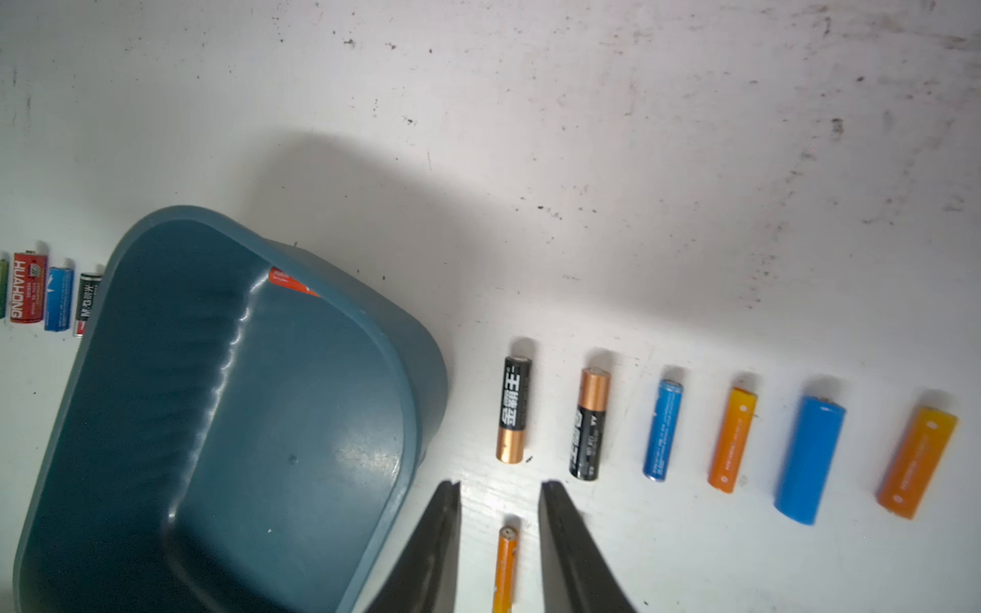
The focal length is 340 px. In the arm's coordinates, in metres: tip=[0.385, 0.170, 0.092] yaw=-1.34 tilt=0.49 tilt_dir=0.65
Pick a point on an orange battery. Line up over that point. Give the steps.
Orange battery: pixel (737, 420)
Spot straight below the gripper: (524, 414)
Offset right in the image ≈ 0.093 m
Offset up in the image ≈ 0.004 m
Image right, in the arm's axes = (cos(yaw), sin(yaw)) = (cos(-1.34), sin(-1.34)) = (0.229, -0.973)
Image up, in the arm's axes = (-sin(yaw), cos(yaw)) = (0.973, 0.229)
Move = offset right × image right + offset up × image up = 0.093 × (0.229, -0.973) + 0.004 × (0.973, 0.229) = (0.025, -0.090) m
New position = tip + move = (0.385, 0.170) + (0.025, -0.090) = (0.410, 0.080) m
Distance to move = √(0.025² + (-0.090)²) = 0.093 m
Already lined up (within 0.02 m)? 0.093 ≥ 0.02, so no
